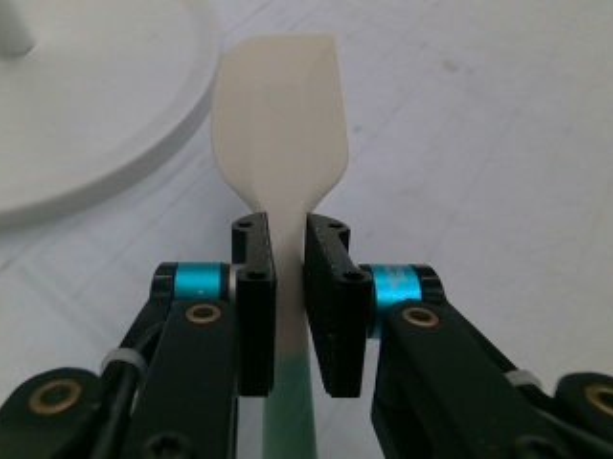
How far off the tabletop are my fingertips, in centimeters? Roughly 4.3 cm.
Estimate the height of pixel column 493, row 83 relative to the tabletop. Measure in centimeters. Roughly 0.0 cm.
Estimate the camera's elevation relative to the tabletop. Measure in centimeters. Roughly 14.3 cm.
